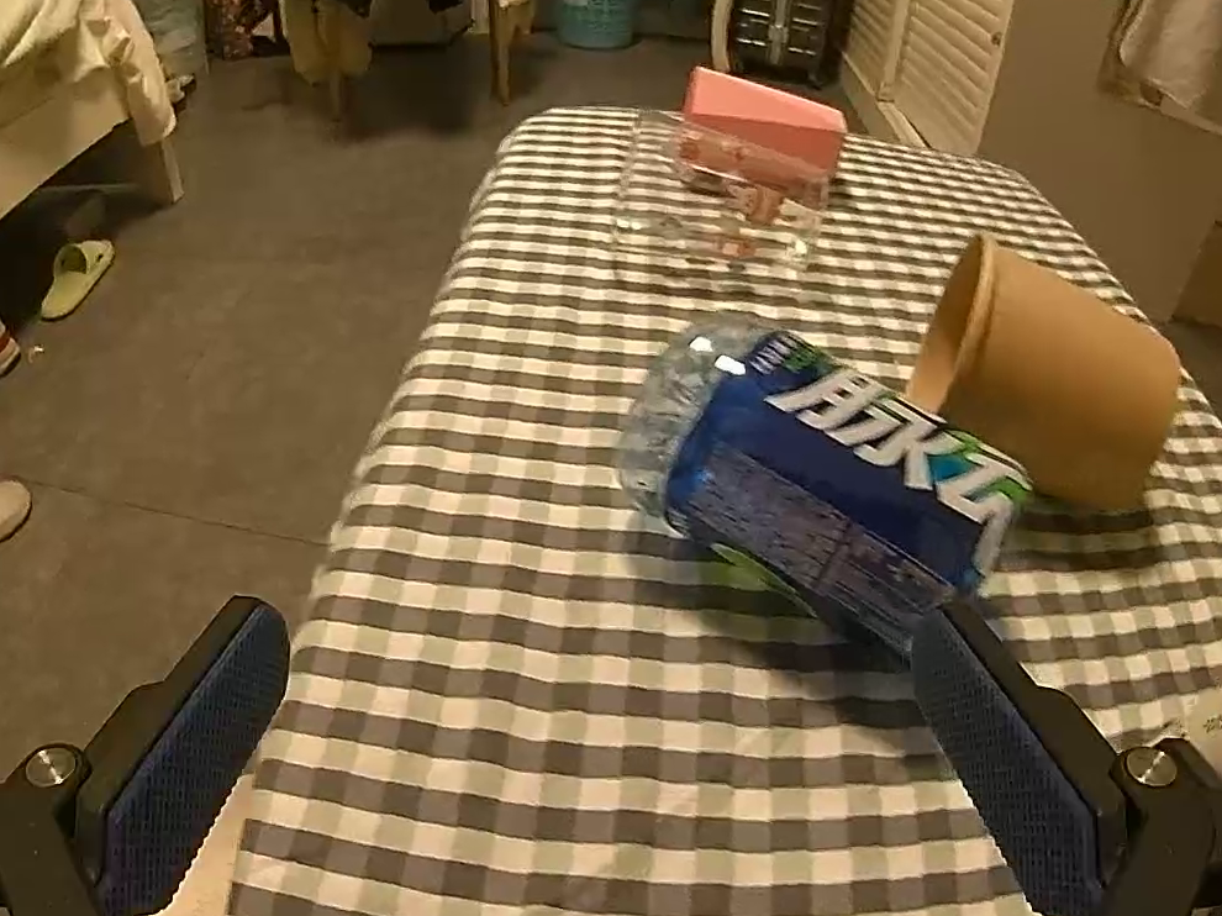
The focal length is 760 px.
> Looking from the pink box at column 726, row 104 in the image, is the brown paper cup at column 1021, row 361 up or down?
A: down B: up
A
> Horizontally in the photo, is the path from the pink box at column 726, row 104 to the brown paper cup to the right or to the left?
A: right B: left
A
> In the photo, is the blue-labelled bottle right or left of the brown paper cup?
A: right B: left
B
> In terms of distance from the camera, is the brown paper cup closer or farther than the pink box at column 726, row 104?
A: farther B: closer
B
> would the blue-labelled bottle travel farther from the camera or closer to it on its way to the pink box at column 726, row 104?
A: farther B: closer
A
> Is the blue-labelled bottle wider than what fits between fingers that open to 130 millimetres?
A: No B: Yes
A
